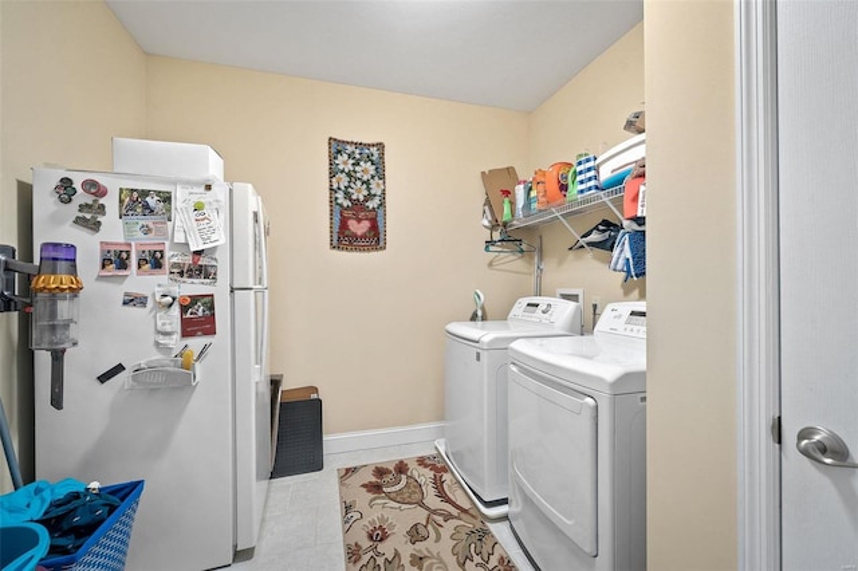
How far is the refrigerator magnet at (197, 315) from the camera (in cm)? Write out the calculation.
Opposite edges: (198, 294), (198, 337)
True size ≈ 17.2 cm
Size in the image = 337 - 294 = 43 px
Focal length ≈ 350 px
Distance = focal length × true size / size in the image = 350 × 17.2 / 43 = 140.0 cm
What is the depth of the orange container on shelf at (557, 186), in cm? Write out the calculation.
Opposite edges: (561, 161), (551, 205)
True size ≈ 26.9 cm
Size in the image = √((561 - 551)² + (205 - 161)²) = 45 px
Distance = focal length × true size / size in the image = 350 × 26.9 / 45 = 209.2 cm
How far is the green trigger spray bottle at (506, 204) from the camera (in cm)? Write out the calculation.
Opposite edges: (506, 189), (507, 223)
True size ≈ 25.4 cm
Size in the image = √((507 - 506)² + (223 - 189)²) = 34 px
Distance = focal length × true size / size in the image = 350 × 25.4 / 34 = 261.5 cm
